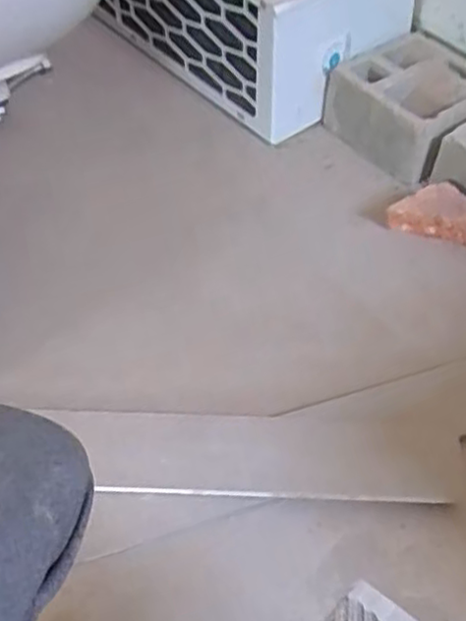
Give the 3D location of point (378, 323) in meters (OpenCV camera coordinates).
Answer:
(0.189, 0.018, 0.880)

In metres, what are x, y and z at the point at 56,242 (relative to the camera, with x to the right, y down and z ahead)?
(-0.255, -0.095, 1.022)

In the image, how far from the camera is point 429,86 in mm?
1069

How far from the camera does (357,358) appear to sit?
84.1 cm

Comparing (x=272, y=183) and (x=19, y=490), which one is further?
(x=272, y=183)

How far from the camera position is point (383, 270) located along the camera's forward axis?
0.941 m

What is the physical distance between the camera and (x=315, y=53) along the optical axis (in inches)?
42.97

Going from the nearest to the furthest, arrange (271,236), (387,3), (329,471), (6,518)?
1. (6,518)
2. (329,471)
3. (271,236)
4. (387,3)

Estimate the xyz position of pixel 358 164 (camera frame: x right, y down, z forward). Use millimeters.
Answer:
(196, -223, 1093)

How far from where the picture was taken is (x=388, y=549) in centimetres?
68.4

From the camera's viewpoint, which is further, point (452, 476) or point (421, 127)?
point (421, 127)

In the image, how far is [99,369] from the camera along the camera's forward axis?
846mm

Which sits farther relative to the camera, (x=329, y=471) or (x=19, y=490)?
(x=329, y=471)

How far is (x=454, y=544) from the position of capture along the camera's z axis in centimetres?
67.5

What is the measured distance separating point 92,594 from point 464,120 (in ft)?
2.685

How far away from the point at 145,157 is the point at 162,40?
10.43 inches

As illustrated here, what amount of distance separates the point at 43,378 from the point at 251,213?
1.299ft

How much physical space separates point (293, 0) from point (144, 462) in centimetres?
68.0

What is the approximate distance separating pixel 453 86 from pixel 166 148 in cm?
44.5

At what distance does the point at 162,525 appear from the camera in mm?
683

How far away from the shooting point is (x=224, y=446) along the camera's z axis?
2.406 ft

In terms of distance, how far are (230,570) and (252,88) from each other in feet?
2.468

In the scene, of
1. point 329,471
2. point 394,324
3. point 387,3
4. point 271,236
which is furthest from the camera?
point 387,3
